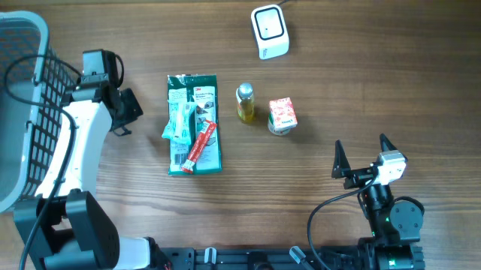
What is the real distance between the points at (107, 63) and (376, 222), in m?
0.594
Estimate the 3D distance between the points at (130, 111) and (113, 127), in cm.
4.8
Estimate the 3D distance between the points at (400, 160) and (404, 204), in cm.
12.3
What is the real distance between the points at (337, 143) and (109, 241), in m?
0.483
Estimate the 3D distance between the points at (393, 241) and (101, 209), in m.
0.481
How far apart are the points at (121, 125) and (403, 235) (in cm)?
59.2
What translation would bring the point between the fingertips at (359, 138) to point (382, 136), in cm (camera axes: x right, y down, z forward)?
4.8, -0.5, -0.2
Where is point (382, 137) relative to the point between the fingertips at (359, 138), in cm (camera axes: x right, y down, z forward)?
4.8, -0.2, -0.5
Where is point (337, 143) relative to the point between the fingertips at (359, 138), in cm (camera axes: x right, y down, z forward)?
-5.1, 1.1, -1.3
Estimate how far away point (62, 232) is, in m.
0.461
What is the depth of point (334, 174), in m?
0.716
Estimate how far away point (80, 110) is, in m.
0.529
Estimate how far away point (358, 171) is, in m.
0.679
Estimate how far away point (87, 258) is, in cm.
43.8
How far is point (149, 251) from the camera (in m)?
0.684
